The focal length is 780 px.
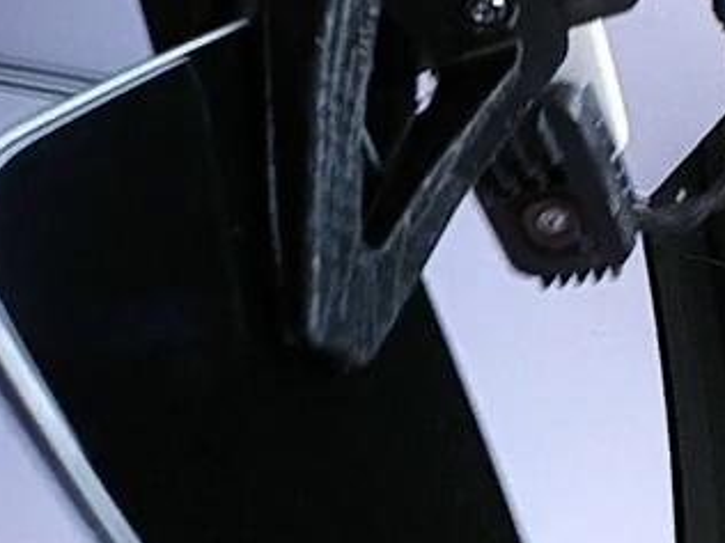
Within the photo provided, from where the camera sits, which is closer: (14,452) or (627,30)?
(14,452)

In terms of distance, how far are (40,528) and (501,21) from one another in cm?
62.6

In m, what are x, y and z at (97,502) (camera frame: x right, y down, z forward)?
(-0.026, 0.024, 0.074)

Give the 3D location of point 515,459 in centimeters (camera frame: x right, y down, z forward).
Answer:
(15.8, 19.1, 77.2)

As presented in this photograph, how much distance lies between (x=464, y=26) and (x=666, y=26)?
722 mm

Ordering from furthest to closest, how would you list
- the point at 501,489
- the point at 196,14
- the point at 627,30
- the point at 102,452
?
the point at 627,30 → the point at 501,489 → the point at 196,14 → the point at 102,452

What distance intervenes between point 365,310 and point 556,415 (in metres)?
0.755

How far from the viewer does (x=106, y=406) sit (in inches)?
2.97

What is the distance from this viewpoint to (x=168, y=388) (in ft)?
0.270

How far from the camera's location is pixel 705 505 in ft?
9.261

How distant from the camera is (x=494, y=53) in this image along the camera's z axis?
0.125m

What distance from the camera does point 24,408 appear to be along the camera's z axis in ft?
0.227

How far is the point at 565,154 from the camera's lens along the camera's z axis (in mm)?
177

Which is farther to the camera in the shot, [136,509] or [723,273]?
[723,273]

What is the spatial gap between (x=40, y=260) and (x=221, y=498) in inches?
1.36

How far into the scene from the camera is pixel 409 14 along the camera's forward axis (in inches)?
4.75

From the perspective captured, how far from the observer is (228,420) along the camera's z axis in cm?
8.8

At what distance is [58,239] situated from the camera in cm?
7.3

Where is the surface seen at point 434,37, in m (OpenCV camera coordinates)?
(0.012, -0.038, 0.125)

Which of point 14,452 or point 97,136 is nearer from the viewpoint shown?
point 97,136

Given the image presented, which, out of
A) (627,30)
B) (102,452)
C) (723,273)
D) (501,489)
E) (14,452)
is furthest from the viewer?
(723,273)
